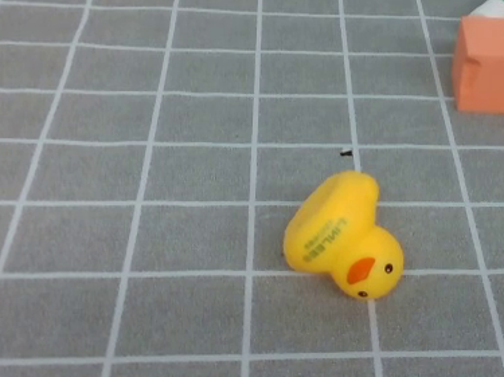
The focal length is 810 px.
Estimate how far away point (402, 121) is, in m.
0.395
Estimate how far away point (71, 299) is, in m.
0.299
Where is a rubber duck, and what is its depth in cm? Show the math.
Position in the image: (333, 238)
Endpoints: (300, 208), (402, 255)
Size in the image = √((402 - 300)² + (255 - 208)²) = 112 px
Physical size ≈ 4.3 cm
Distance = focal length · physical size / size in the image = 810 · 4.3 / 112 = 31.1 cm
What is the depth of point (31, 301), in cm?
29.7
